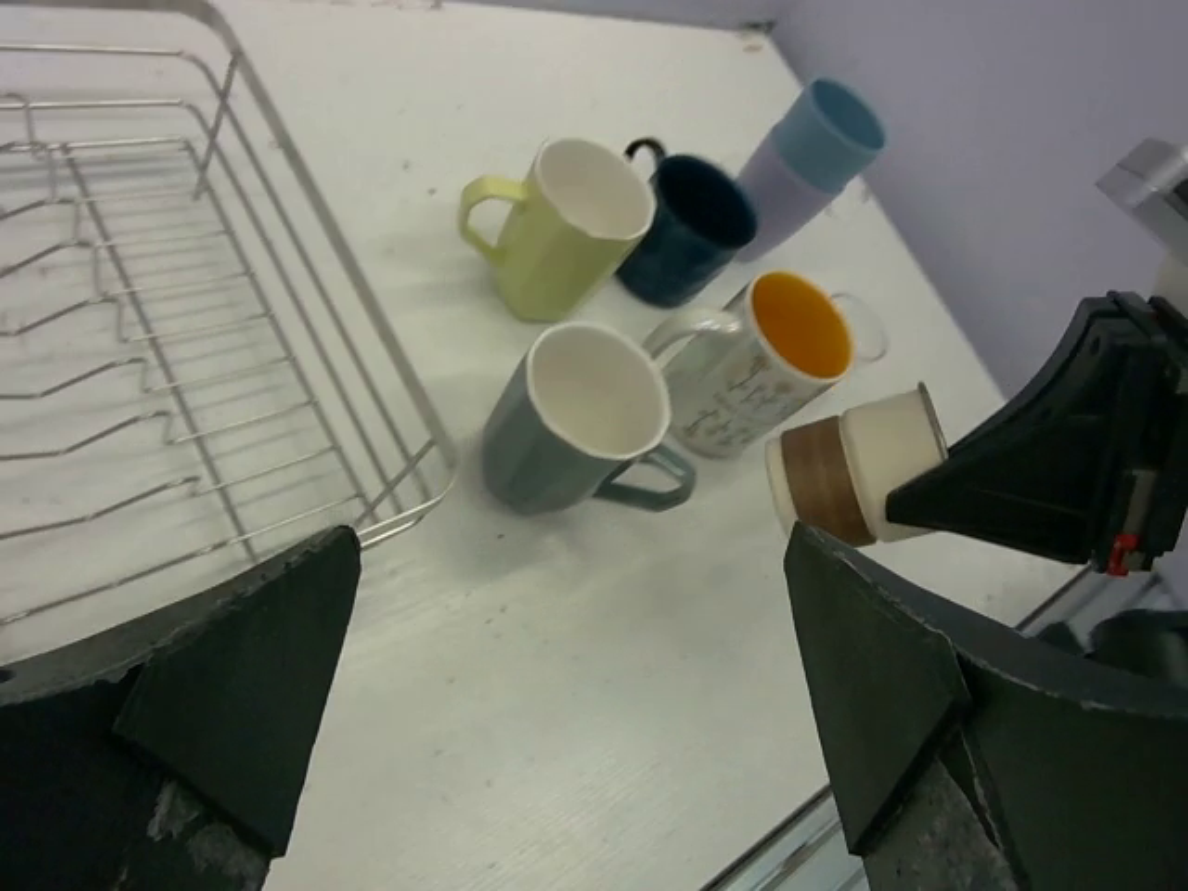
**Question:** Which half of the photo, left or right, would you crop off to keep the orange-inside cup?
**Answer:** Left

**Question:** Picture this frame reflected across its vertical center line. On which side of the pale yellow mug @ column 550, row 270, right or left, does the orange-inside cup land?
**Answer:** Left

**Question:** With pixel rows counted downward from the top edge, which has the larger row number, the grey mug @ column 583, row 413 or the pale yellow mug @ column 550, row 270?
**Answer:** The grey mug

